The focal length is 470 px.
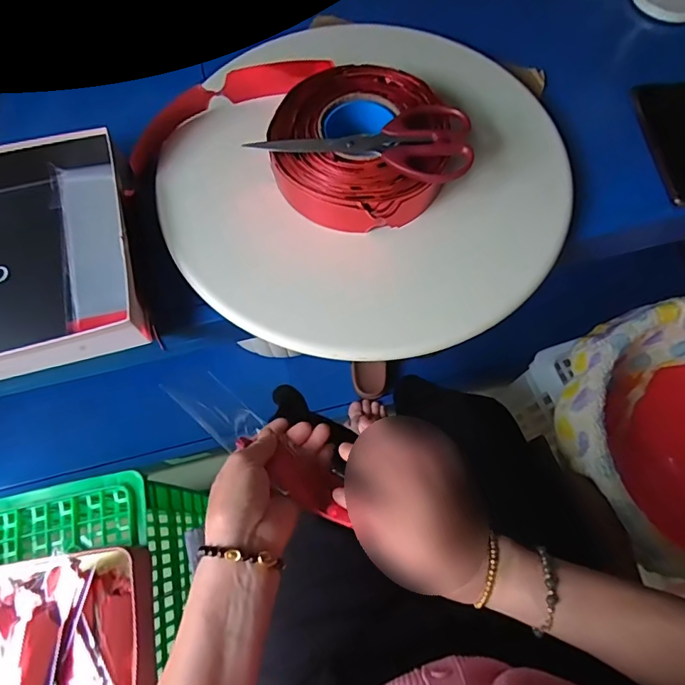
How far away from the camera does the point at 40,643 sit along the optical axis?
508 mm

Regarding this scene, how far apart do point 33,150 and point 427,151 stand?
0.39 metres

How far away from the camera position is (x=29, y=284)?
20.56 inches

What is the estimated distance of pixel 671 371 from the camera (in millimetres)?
640

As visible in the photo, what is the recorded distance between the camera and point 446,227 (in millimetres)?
457

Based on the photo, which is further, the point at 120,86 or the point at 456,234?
the point at 120,86

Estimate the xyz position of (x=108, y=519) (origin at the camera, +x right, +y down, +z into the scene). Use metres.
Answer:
(-0.300, 0.226, 0.607)

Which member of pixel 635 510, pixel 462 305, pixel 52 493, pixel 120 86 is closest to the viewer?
pixel 462 305

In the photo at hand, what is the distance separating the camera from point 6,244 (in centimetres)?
50.5

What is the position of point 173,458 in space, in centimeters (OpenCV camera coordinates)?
(-32.9, 22.7, 92.3)

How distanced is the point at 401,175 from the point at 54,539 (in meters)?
0.60

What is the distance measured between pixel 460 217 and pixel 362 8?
0.55m

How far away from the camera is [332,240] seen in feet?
1.49

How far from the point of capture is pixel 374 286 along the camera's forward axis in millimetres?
444

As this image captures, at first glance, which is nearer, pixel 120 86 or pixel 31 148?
pixel 31 148

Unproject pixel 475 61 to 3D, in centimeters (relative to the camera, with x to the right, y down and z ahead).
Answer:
(14.3, -30.2, 50.8)

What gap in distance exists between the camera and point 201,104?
488 mm

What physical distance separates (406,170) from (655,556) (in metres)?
0.46

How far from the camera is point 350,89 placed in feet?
1.52

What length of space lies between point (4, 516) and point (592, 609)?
0.67m

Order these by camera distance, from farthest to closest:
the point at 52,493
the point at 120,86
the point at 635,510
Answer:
1. the point at 52,493
2. the point at 120,86
3. the point at 635,510

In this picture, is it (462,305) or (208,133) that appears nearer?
(462,305)
